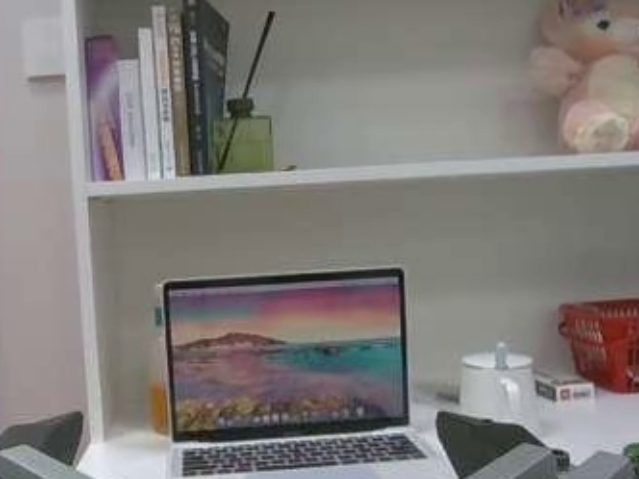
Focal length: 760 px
checking depth order, pixel [243, 352] or pixel [12, 256] nearer the camera? pixel [243, 352]
Of the two, pixel [435, 158] and pixel [266, 310], which one is farther back? pixel [435, 158]
how far away is pixel [518, 95] from the camera in this shot approximately 130.4 cm
What is the distance between the camera and pixel [39, 408]? approximately 120.6 cm
How far is pixel [564, 135] from me, looking through this camera? approximately 114.7 cm
Pixel [12, 256] from pixel [435, 158], distance? approximately 71.7 cm
